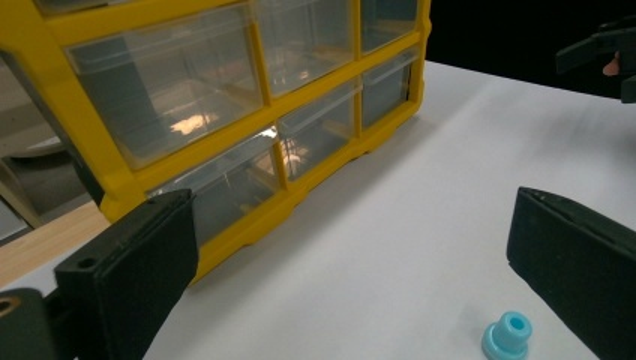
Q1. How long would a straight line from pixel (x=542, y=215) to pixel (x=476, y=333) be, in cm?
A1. 19.8 cm

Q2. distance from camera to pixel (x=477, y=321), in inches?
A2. It's roughly 9.6 in from the lens.

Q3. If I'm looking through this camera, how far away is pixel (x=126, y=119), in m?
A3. Close to 0.196 m.

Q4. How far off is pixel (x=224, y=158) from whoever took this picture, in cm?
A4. It's roughly 25.2 cm from the lens.

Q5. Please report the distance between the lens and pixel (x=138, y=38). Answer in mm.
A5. Roughly 178 mm.

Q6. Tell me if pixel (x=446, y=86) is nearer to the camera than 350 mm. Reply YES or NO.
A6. NO

